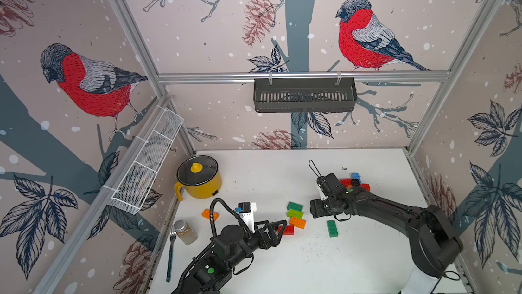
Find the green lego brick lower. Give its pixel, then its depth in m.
(332, 227), 0.933 m
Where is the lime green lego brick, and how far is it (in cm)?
(295, 214), 96.8 cm
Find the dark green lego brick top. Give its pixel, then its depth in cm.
(290, 205), 100.2 cm
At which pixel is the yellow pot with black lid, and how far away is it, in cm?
(198, 176), 99.6 cm
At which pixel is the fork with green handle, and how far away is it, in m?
(172, 235), 0.927 m
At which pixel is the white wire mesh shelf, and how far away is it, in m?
(132, 185), 0.814 m
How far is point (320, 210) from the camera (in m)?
0.827
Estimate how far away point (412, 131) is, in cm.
119.5
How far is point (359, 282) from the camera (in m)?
0.820
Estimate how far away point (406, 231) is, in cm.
48.9
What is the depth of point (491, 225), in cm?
75.2
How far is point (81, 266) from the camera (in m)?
0.627
